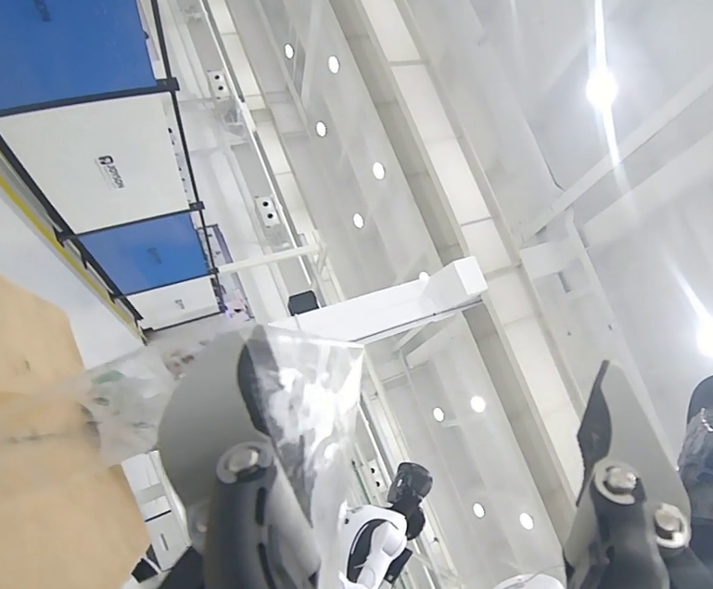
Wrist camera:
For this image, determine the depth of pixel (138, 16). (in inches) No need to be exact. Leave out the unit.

101

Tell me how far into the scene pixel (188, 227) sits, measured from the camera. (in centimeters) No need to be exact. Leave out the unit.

437

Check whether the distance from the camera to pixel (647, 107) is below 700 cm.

Yes

